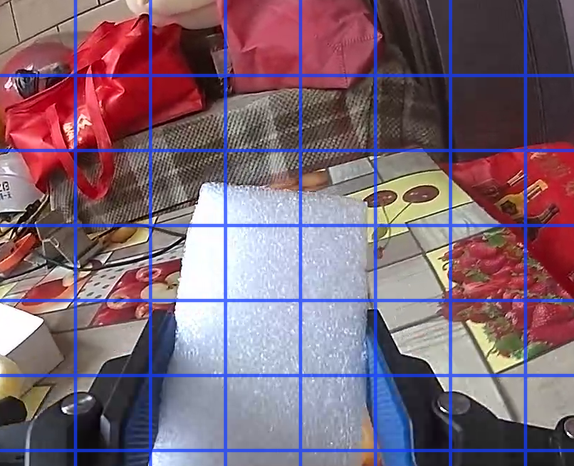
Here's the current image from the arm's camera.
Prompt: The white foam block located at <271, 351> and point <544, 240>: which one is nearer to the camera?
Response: The white foam block located at <271, 351>

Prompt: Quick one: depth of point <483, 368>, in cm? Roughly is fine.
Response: Roughly 22 centimeters

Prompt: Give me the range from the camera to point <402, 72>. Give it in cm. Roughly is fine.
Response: Roughly 64 centimeters

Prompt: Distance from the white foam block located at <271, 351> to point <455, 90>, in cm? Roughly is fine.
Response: Roughly 66 centimeters

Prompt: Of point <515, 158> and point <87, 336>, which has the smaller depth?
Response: Point <87, 336>

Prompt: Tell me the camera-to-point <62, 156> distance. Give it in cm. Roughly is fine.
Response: Roughly 71 centimeters

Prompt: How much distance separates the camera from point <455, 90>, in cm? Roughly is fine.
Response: Roughly 65 centimeters

